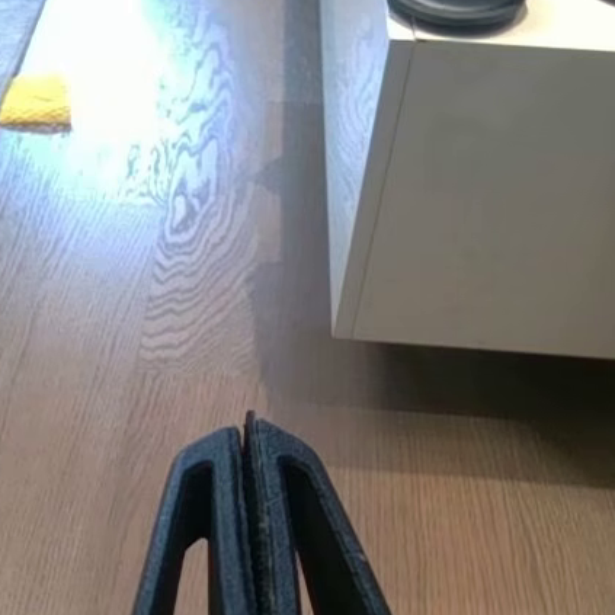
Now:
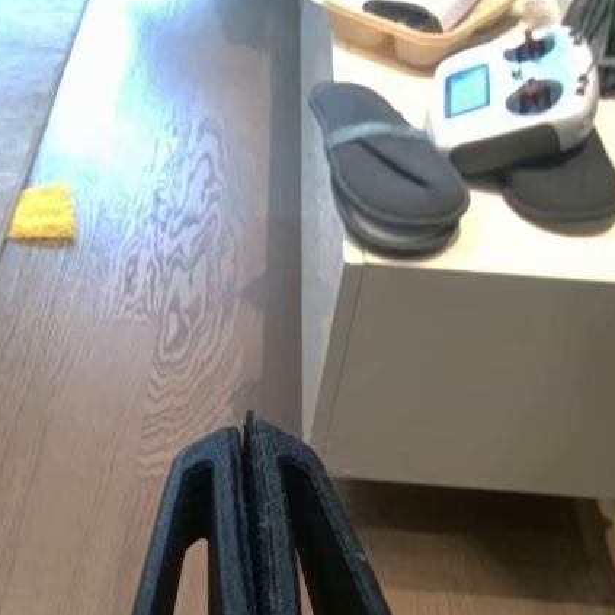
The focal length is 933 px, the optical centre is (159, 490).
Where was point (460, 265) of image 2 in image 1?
[528, 41]
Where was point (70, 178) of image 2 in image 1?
[65, 66]
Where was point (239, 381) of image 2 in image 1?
[254, 263]
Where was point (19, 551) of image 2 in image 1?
[5, 435]
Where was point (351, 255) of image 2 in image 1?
[397, 34]
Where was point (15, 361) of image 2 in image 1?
[3, 242]
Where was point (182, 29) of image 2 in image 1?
out of view
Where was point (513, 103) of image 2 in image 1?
out of view
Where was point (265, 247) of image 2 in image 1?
[281, 132]
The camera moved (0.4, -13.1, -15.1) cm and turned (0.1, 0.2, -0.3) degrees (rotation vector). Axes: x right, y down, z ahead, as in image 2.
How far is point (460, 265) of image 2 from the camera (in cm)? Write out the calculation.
In image 1: (528, 41)
Lens distortion: too large to triangulate
Estimated depth ≈ 86.2 cm
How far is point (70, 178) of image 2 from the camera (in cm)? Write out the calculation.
In image 1: (65, 66)
Lens distortion: small
Without the rotation = (65, 66) rotated by (-0.1, -0.2, 0.3) degrees = (64, 67)
Shift in y = 67 - 178 = -111 px
Pixels from centre = 67 - 490 = -423 px
Depth = (focal length * move down - pixels from centre * move ahead) / shift = (933 * (-13.1) - (-423) * (-15.1)) / (-111) = (-12222.3 - 6387.3) / (-111) = -18609.6 / (-111) = 167.7 cm
